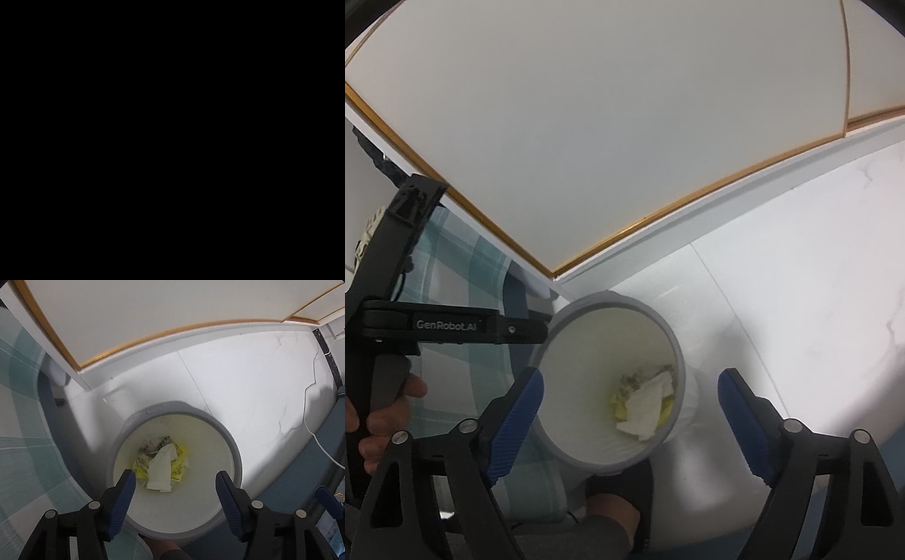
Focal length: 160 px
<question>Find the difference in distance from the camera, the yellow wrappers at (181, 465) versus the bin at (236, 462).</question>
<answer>Roughly 17.5 cm farther from the camera.</answer>
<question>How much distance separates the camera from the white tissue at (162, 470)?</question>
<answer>39.0 cm from the camera.</answer>
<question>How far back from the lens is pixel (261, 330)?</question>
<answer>Close to 55.6 cm.</answer>
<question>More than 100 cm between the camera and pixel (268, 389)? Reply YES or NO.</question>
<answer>NO</answer>
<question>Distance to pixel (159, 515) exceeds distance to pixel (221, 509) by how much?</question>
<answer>It's 3.4 cm deeper.</answer>
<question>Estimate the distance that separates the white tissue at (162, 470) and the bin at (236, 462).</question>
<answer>The distance is about 21.1 cm.</answer>
